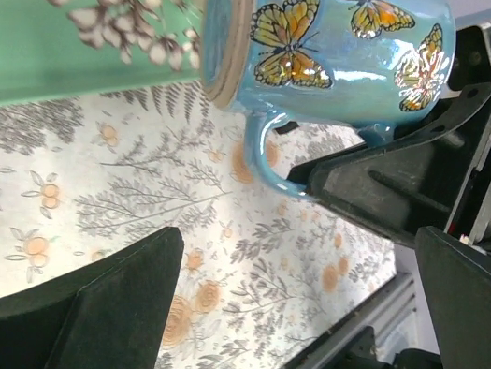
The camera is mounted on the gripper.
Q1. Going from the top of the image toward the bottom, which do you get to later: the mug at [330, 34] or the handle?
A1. the handle

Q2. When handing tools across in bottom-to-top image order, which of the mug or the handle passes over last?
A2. the mug

